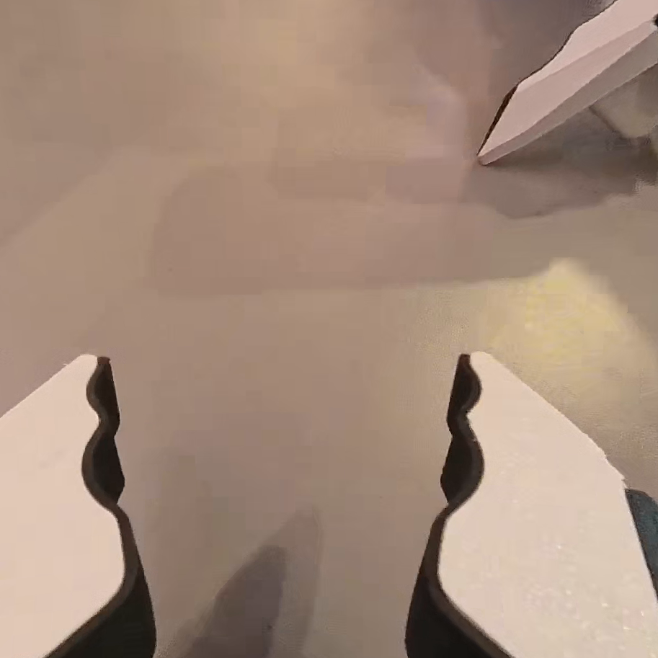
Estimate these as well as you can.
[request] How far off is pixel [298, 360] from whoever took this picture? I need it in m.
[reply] around 0.187 metres
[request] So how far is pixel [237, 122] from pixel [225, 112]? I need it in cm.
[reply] around 0.7 centimetres
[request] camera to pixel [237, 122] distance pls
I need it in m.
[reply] around 0.232 metres
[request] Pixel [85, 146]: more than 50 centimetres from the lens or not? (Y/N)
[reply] N
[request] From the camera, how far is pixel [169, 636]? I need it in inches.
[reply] around 5.5 inches
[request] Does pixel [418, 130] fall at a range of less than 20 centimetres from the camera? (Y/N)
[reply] N
